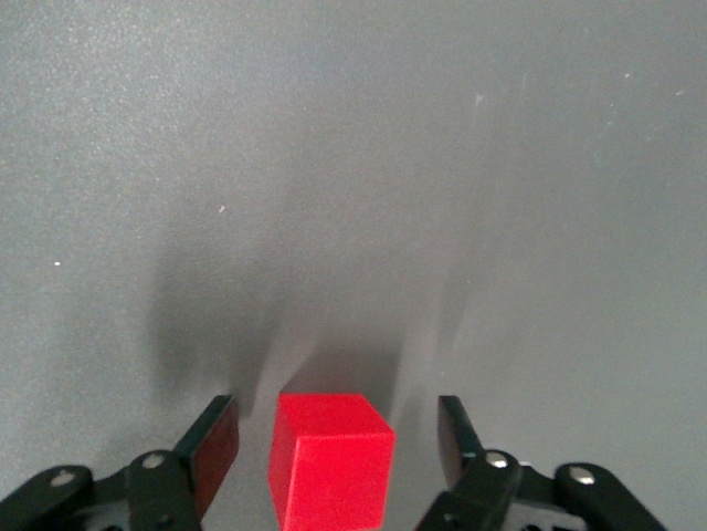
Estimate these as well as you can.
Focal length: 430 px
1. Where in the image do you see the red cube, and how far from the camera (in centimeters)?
<330, 461>, 13 cm
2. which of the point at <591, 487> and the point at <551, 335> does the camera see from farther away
the point at <551, 335>
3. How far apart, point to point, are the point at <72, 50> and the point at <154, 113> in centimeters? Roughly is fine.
3 cm
